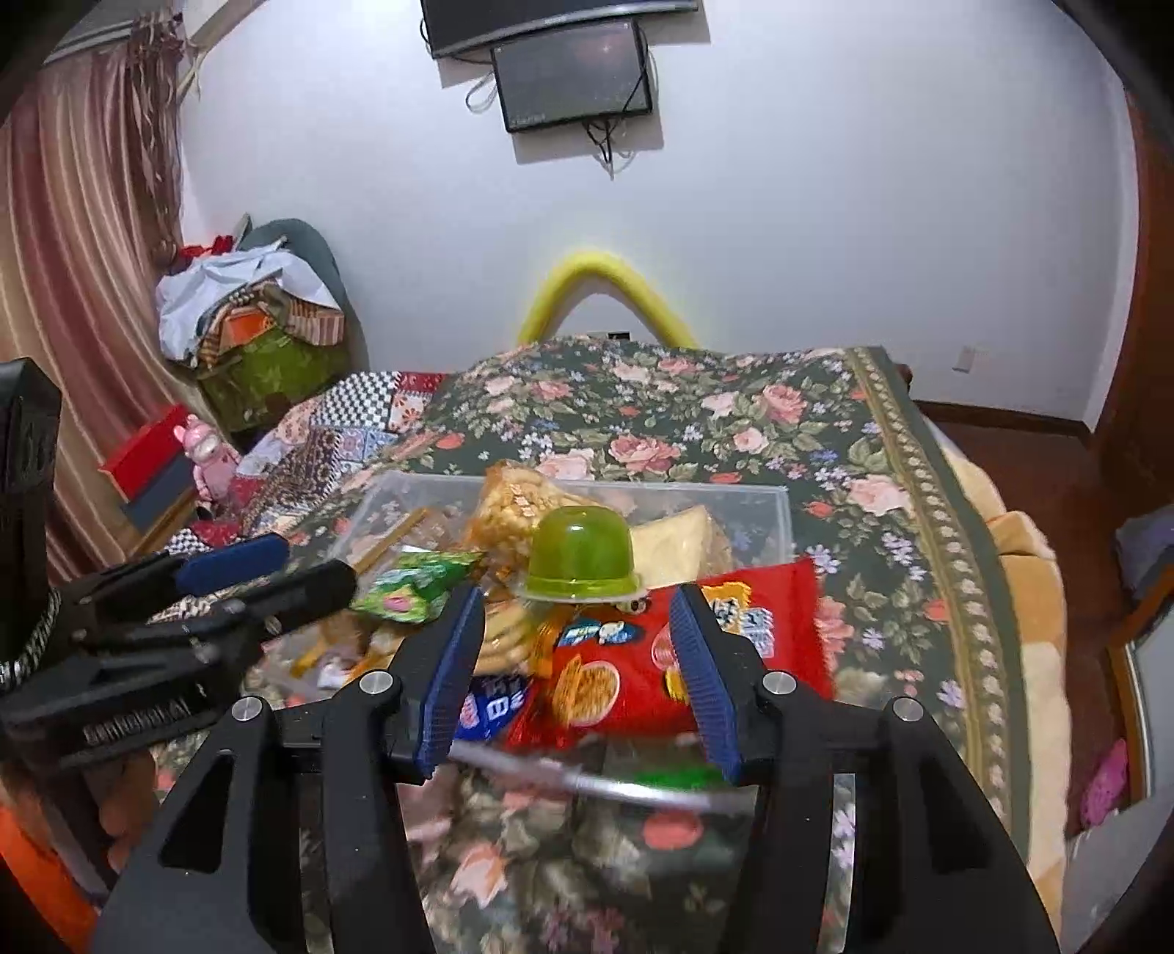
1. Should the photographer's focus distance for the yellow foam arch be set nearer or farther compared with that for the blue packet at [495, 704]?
farther
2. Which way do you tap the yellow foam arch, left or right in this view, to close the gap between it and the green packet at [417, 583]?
left
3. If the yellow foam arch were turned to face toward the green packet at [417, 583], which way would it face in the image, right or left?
left
